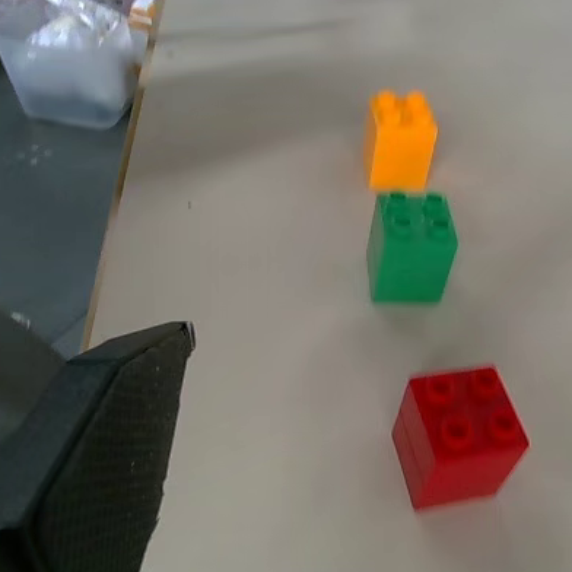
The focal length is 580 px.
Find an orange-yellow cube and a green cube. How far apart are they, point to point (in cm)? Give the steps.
Orange-yellow cube: at (402, 127), depth: about 28.1 cm
Green cube: at (412, 238), depth: about 23.1 cm
Difference across the image: about 5.9 cm
Depth difference = 28.1 - 23.1 = 5.0 cm
Straight-line distance = sqrt(difference across the image^2 + depth difference^2) = sqrt(5.9^2 + 5.0^2) = 7.7 cm
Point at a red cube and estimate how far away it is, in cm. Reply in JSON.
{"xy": [460, 441], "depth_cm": 17.1}
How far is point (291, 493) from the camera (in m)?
0.193
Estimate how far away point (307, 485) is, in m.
0.195
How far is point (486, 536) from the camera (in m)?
0.189
